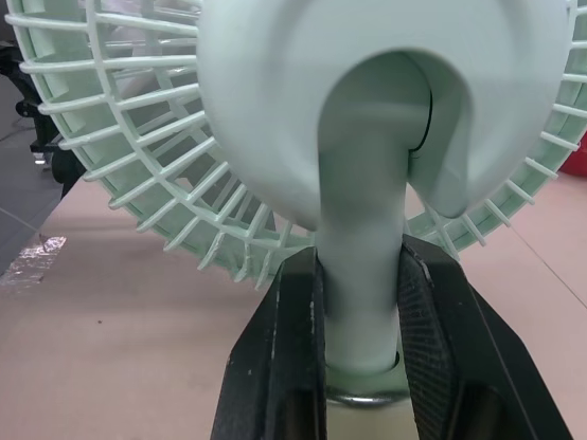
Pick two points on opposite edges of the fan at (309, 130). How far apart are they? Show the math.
Actual size ≈ 12.4 cm
Opposite edges: (59, 130), (585, 130)
Size in the image = 585 − 59 = 526 px
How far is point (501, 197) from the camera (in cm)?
11.2
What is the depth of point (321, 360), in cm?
6.4
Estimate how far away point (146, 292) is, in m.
0.266
